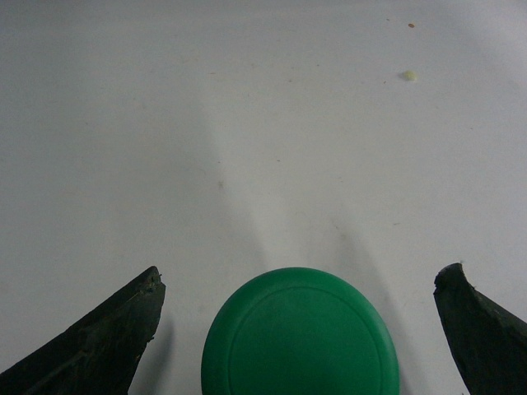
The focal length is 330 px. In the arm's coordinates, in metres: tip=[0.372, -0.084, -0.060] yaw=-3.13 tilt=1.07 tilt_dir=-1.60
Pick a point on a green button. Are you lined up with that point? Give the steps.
Green button: pixel (300, 333)
Where the gripper would land, going straight down: (281, 312)
Gap right in the image ≈ -0.004 m
Gap up in the image ≈ -0.020 m
Image right, in the arm's axes = (cos(yaw), sin(yaw)) = (cos(-3.13), sin(-3.13)) = (-1.000, -0.012)
Image up, in the arm's axes = (-sin(yaw), cos(yaw)) = (0.012, -1.000)
Move = gap right · image right + gap up · image up = -0.004 · (-1.000, -0.012) + (-0.020) · (0.012, -1.000) = (0.004, 0.020) m
New position = tip + move = (0.372, -0.084) + (0.004, 0.020) = (0.376, -0.064) m
Length of the move = √(0.004² + 0.020²) = 0.02040 m
Lined up (within 0.02 m)? 0.02040 ≥ 0.02, so no
